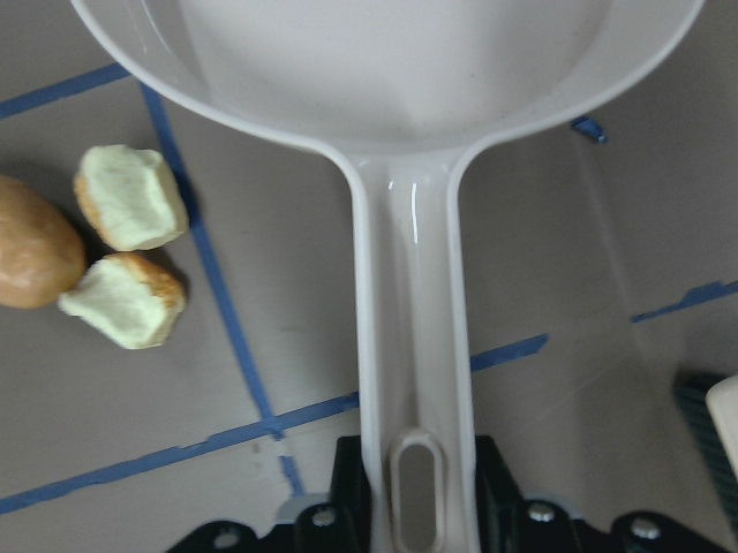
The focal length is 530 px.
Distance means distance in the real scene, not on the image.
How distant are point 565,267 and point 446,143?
187mm

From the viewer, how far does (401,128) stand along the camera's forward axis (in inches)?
8.45

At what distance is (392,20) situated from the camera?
0.214 m

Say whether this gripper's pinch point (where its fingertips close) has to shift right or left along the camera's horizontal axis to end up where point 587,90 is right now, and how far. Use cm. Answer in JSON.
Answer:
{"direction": "right", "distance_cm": 6.1}

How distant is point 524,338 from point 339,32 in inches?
8.33

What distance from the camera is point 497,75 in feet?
0.702

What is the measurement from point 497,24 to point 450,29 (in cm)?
1.9

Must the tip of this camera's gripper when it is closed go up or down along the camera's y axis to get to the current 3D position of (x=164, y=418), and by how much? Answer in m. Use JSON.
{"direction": "down", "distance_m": 0.033}

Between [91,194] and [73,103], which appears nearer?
[91,194]

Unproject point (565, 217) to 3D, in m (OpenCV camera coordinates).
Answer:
(0.119, -0.038, 0.329)

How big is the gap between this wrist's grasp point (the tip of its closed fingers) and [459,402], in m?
0.030

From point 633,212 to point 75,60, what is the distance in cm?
35.8

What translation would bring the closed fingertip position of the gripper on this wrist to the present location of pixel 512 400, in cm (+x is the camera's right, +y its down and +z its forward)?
(7.6, 2.0, 17.8)

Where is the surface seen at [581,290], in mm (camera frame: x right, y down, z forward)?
(130, 8, 332)

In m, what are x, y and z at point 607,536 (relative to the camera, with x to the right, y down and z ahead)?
(0.045, 0.050, 0.102)

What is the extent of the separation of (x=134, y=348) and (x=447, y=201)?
23.1 centimetres

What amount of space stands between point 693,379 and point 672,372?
0.045ft

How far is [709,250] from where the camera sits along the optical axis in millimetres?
328

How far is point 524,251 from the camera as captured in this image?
0.331 m

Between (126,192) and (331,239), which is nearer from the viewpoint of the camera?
(126,192)

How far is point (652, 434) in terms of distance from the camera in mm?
337

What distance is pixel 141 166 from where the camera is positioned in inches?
11.92

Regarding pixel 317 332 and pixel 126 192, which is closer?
pixel 126 192

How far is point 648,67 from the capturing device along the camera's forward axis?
172mm

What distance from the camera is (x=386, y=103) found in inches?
8.50
